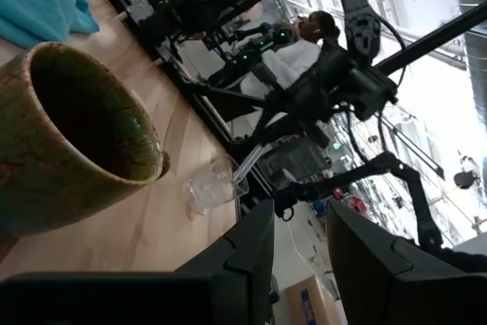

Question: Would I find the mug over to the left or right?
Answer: left

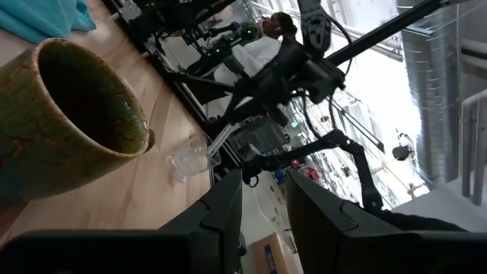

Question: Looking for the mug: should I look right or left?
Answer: left

